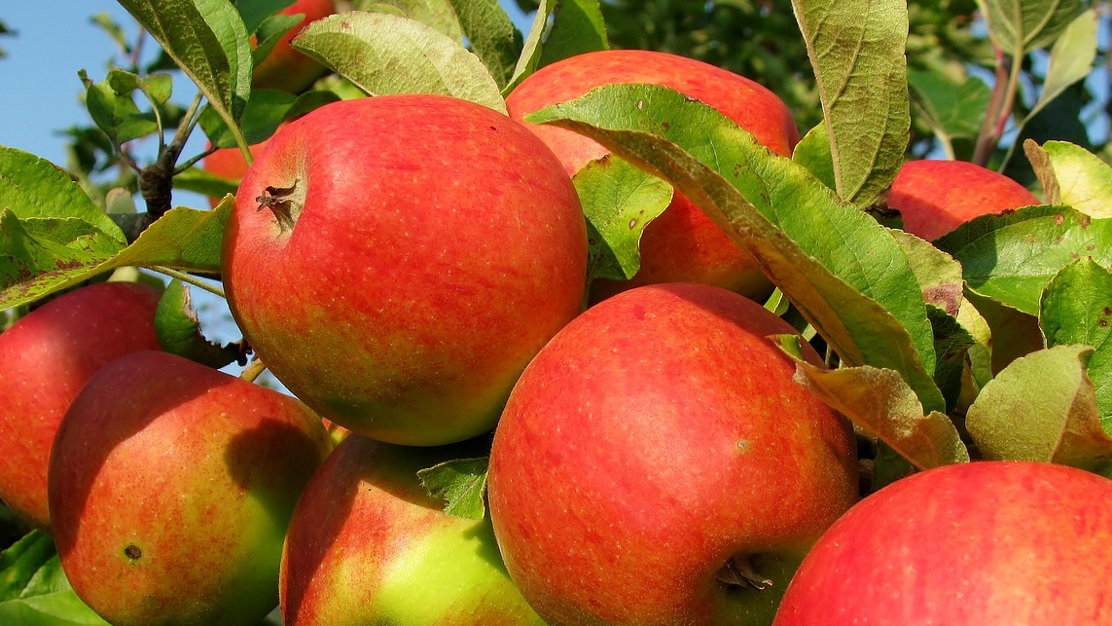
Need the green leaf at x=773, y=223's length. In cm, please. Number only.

8.7

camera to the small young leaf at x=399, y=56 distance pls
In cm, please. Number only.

40.4

